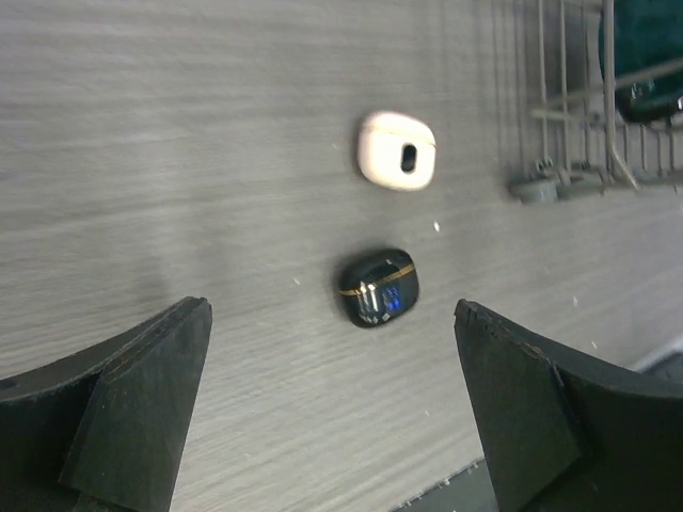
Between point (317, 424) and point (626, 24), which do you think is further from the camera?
point (626, 24)

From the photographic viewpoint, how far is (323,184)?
250 millimetres

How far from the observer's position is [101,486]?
0.266 ft

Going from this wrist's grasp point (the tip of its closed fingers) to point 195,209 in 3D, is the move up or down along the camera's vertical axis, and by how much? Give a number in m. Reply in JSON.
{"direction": "up", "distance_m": 0.043}

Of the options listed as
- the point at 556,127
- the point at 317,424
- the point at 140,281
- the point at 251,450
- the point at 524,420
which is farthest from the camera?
the point at 556,127

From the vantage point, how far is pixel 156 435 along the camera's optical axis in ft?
0.34

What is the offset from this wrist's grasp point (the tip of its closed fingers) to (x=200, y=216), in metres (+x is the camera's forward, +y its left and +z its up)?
(0.066, 0.070, 0.040)

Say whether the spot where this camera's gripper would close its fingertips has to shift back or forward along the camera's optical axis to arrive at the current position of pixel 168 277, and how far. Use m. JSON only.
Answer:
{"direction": "forward", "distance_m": 0.059}

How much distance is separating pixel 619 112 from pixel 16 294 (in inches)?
16.19

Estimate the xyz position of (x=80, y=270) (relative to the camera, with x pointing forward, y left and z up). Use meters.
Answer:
(0.189, 0.119, -0.005)

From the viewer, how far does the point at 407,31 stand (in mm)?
277

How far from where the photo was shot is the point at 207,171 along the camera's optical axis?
0.708 ft

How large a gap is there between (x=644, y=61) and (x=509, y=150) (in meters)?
0.10

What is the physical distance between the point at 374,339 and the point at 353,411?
0.05 metres

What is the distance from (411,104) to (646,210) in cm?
32.9

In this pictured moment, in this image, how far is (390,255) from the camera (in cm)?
25.6

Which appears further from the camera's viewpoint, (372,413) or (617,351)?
(617,351)

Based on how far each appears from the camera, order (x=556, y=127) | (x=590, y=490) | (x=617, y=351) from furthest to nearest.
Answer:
(x=617, y=351)
(x=556, y=127)
(x=590, y=490)

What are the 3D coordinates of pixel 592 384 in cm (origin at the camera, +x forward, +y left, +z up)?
(7.2, -4.3, -2.2)

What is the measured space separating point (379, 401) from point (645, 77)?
29.3 cm

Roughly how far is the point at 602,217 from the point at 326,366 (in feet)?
1.05

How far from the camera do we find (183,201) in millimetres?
210

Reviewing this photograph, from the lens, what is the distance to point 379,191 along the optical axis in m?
0.27

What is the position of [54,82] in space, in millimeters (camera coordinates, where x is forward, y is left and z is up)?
(181, 126, 77)

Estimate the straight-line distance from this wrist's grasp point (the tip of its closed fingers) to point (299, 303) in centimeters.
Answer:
9.9

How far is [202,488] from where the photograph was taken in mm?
220

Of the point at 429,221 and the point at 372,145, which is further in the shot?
the point at 429,221
